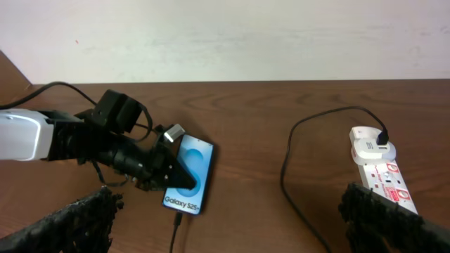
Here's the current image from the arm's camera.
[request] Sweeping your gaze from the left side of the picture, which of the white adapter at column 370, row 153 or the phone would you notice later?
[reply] the white adapter
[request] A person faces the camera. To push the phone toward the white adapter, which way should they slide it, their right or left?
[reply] left
